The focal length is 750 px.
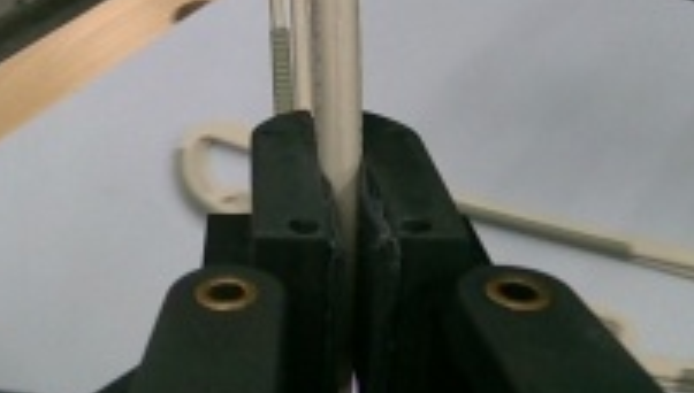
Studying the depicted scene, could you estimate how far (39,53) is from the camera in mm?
587

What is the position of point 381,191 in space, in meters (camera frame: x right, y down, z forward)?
(0.004, -0.001, 0.086)

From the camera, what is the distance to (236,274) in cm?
7.4

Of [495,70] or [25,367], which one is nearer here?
[25,367]

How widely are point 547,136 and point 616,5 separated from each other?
0.580 ft

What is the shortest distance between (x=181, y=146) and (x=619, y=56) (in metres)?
0.34

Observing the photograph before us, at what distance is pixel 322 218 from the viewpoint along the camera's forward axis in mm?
81

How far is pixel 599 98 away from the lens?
0.56 metres

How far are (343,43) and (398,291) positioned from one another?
0.03 metres

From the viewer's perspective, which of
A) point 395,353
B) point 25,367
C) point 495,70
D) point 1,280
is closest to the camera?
point 395,353

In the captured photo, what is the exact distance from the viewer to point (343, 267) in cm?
8.4

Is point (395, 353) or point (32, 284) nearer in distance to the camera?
point (395, 353)

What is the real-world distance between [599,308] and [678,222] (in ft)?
0.29

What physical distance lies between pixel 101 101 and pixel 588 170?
33.7 centimetres

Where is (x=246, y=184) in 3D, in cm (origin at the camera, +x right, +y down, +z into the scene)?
(-6.6, -0.8, 48.6)

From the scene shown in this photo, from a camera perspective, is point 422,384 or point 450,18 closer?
point 422,384

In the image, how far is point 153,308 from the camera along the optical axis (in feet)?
1.38

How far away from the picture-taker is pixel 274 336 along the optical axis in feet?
0.22

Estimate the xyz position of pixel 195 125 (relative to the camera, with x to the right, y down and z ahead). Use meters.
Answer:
(-0.107, -0.050, 0.516)

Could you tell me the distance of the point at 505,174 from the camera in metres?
0.50

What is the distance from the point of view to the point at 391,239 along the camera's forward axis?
0.258 feet

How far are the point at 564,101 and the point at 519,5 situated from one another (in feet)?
0.39

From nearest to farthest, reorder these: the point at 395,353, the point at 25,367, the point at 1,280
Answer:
the point at 395,353 → the point at 25,367 → the point at 1,280
